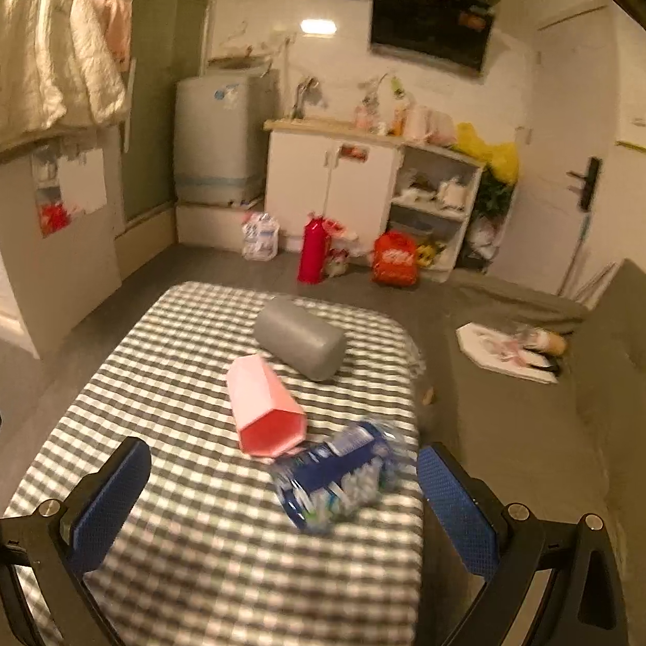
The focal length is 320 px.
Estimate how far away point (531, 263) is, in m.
1.300
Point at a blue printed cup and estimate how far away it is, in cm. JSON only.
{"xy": [340, 475], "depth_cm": 22.7}
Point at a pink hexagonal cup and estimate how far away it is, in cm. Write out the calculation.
Pixel: (264, 408)
Opposite edges: (232, 412), (294, 399)
Size in the image = sqrt((294 - 232)**2 + (412 - 399)**2) = 63 px
Real size ~ 5.9 cm
Depth = focal length * real size / size in the image = 320 * 5.9 / 63 = 30.0 cm
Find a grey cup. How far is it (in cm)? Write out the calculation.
Pixel: (300, 338)
Opposite edges: (258, 314), (342, 364)
Size in the image = sqrt((342 - 258)**2 + (364 - 314)**2) = 98 px
Real size ~ 11.7 cm
Depth = focal length * real size / size in the image = 320 * 11.7 / 98 = 38.2 cm
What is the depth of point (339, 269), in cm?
168.7
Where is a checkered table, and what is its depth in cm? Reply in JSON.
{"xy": [192, 544], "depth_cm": 22.8}
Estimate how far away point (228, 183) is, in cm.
164.5
